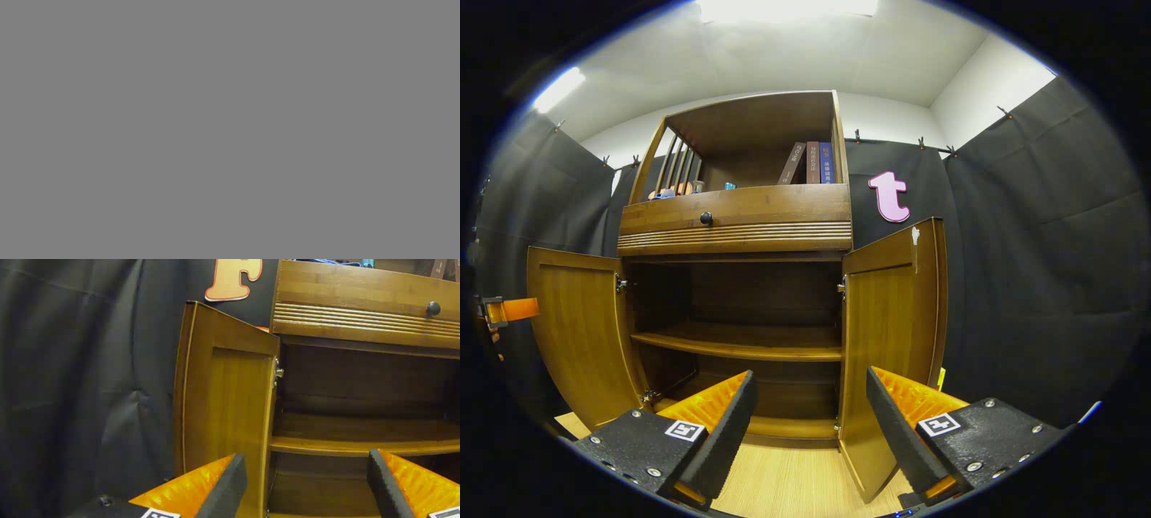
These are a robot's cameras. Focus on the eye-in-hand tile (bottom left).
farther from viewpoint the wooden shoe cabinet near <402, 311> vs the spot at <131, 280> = spot at <131, 280>
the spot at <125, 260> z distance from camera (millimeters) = 889
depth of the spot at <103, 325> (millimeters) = 857
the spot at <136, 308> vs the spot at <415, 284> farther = spot at <136, 308>
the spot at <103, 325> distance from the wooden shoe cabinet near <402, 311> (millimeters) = 934
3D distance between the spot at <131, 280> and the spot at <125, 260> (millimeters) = 100
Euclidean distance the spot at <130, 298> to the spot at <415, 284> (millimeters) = 993
